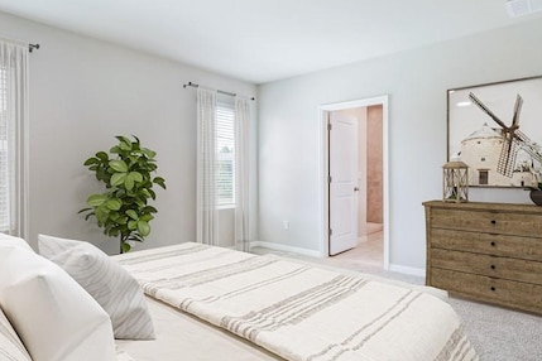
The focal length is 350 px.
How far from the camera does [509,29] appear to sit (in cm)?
358

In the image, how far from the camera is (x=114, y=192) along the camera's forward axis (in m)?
3.35

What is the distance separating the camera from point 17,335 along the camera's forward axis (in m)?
0.83

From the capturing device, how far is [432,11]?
319cm

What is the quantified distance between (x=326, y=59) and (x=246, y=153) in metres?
1.74

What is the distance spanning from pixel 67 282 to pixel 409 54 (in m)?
4.27

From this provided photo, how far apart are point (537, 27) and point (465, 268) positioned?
7.66 ft

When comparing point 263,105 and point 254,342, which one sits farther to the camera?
point 263,105

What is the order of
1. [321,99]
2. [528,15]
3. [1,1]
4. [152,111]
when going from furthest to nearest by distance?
[321,99] → [152,111] → [528,15] → [1,1]

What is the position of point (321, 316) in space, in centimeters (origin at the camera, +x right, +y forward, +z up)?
(18, 139, -51)

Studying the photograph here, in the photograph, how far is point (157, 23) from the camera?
321 cm

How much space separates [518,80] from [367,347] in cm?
350

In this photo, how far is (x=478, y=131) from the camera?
3793mm

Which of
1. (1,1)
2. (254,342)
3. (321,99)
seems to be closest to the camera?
(254,342)

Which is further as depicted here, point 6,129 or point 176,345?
point 6,129

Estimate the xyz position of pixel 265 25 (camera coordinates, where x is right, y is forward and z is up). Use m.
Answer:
(-0.06, 3.35, 1.49)

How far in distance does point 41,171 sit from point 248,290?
264cm

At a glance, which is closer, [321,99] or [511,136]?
[511,136]

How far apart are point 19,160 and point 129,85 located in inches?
56.4

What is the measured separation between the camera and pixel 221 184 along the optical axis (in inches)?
198

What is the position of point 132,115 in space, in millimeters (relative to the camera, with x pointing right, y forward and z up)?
(-1616, 3903, 753)

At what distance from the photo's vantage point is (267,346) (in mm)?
1108

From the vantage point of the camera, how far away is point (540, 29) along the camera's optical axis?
3.46 metres
